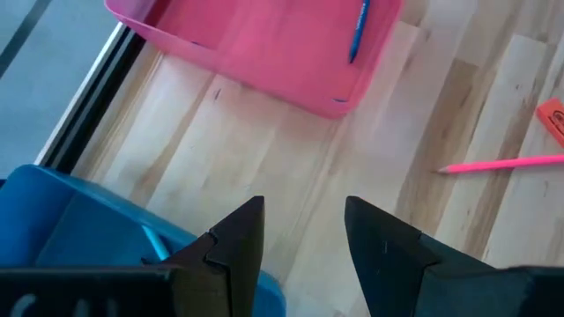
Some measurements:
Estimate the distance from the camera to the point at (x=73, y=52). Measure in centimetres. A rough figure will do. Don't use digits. One hundred forty centimetres
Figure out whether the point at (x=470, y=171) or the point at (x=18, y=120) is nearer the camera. The point at (x=470, y=171)
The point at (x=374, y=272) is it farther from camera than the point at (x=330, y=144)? No
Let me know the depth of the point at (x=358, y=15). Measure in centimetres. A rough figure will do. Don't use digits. Thirty-one centimetres
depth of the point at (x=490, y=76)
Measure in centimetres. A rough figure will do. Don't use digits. Twenty-nine centimetres
